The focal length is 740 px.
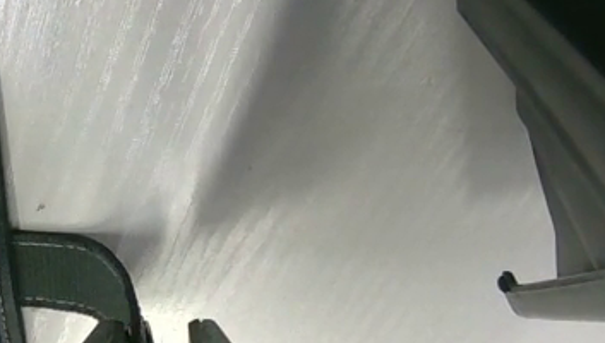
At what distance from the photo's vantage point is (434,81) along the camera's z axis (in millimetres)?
152

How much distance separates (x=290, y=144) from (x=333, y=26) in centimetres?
2.6

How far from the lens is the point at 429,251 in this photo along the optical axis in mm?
171

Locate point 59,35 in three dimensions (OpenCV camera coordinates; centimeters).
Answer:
(-4.7, -2.7, 14.2)

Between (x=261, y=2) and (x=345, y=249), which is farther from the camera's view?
(x=345, y=249)

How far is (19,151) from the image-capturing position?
15.2 cm

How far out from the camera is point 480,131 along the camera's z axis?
0.158 m

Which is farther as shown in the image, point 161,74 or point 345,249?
point 345,249

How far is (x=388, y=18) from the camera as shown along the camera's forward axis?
0.146 m

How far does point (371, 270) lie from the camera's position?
0.173 meters

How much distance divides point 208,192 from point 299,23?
0.134 feet

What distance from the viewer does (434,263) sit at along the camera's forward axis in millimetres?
173

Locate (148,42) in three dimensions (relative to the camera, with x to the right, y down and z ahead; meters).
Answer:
(-0.030, -0.025, 0.144)

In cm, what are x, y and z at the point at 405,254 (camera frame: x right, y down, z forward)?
(2.2, 1.9, 17.1)

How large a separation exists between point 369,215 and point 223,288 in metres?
0.038

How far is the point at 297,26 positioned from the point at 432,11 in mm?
25

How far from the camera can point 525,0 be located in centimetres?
9.9

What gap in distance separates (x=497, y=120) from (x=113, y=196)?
8.0cm

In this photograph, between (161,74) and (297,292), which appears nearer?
(161,74)

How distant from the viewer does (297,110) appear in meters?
0.153
